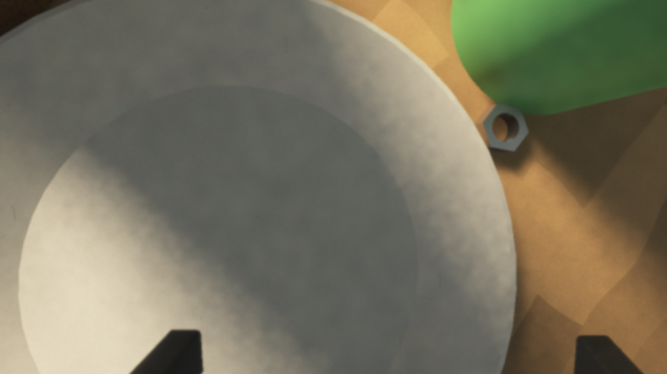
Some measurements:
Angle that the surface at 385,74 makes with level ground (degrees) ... 35 deg
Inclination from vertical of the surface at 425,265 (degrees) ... 57 deg
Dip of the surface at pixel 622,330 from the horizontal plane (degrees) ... 0 deg
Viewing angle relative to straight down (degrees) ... 6 deg
